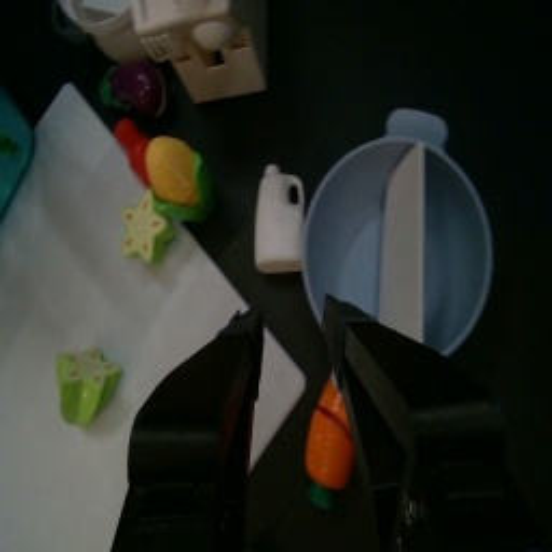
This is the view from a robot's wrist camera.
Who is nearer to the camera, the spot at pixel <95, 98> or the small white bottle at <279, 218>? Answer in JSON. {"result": "small white bottle at <279, 218>"}
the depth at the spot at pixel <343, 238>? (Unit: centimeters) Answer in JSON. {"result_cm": 27.5}
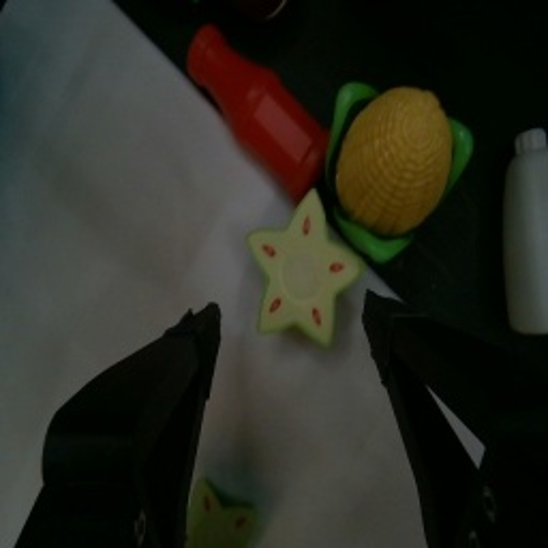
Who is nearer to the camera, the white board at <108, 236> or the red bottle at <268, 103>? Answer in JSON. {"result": "red bottle"}
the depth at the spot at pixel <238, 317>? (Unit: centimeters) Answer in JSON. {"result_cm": 18.0}
